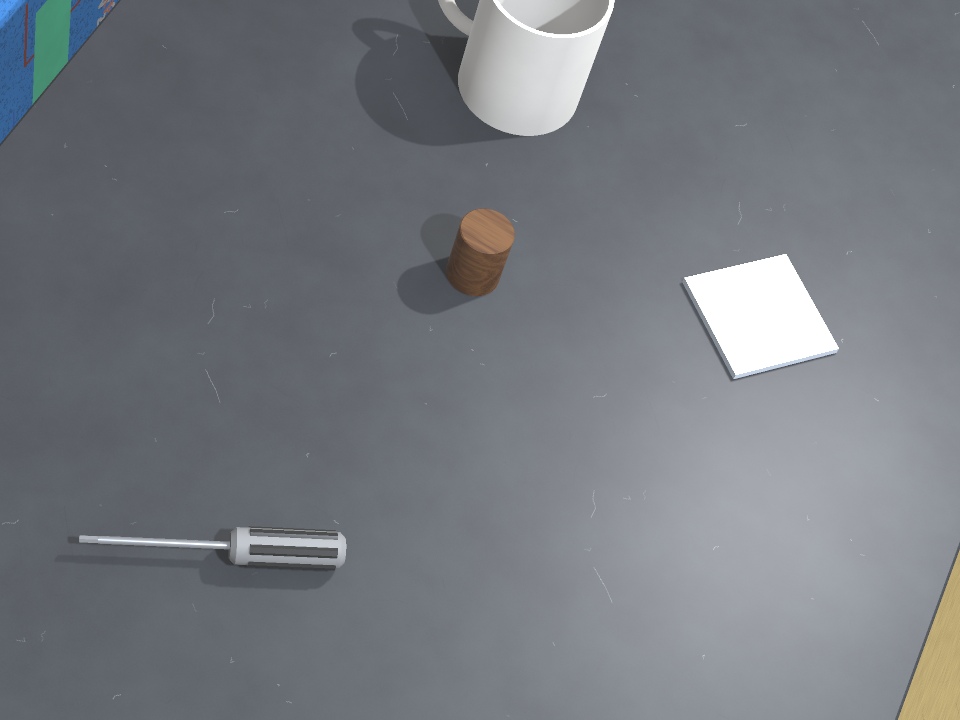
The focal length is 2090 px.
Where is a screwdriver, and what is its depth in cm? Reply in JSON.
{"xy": [260, 547], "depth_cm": 112.4}
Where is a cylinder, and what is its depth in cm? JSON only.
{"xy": [480, 252], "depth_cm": 123.2}
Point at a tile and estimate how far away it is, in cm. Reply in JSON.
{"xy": [760, 316], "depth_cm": 129.9}
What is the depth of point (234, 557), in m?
1.124
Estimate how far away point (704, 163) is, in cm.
136.5
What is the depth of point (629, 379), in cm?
125.8
